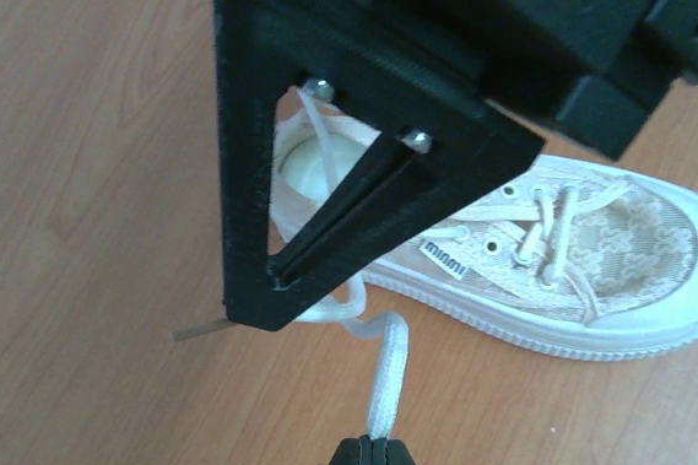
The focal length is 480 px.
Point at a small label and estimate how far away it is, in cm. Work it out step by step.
Position in the image: (429, 249)
Edges: (423, 244), (464, 275)
Span in pixels = √((464 − 423)² + (275 − 244)²) = 51 px
Real span ≈ 2.5 cm
Depth = focal length × real span / span in pixels = 480 × 2.5 / 51 = 23.5 cm
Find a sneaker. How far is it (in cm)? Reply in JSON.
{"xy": [588, 261], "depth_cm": 23.7}
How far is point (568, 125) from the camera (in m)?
0.071
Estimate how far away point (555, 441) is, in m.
0.257
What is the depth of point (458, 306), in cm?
25.7
